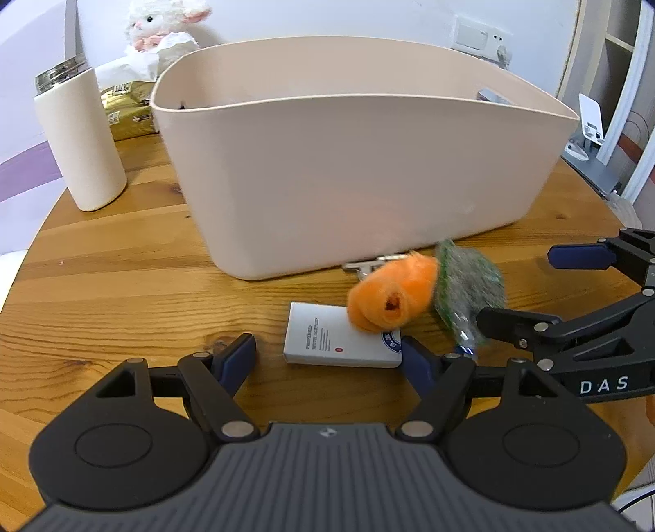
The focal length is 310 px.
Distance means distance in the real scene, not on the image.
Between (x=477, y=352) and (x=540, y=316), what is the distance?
0.052 metres

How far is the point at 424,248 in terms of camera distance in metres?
0.211

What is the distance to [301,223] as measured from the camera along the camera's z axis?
0.150 metres

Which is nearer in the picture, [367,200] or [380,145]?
[380,145]

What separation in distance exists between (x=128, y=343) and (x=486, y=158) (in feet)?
0.775

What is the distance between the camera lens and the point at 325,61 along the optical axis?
0.833 ft

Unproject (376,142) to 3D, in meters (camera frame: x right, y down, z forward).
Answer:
(0.020, -0.052, 0.120)

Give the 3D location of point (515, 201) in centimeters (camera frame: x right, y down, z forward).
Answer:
(14.2, -4.9, 19.8)

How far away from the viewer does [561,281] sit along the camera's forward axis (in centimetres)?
20.0

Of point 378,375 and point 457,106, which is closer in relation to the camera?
point 457,106

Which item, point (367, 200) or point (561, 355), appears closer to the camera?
point (561, 355)

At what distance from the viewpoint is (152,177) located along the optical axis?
0.882 feet

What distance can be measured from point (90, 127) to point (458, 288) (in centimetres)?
31.1

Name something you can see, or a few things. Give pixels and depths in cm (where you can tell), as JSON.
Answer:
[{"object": "orange sock", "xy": [389, 295], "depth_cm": 14.1}, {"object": "beige bin", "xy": [360, 163], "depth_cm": 12.8}, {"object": "metal key", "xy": [364, 265]}, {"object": "cream flask", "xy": [77, 138]}, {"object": "round wooden desk", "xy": [122, 278], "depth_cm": 18.5}, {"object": "white box", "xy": [336, 341], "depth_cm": 14.7}]

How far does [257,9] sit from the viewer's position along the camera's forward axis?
0.399m

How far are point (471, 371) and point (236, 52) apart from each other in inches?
11.53

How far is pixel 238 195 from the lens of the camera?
4.95 inches

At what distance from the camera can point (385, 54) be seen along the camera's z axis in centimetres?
26.1
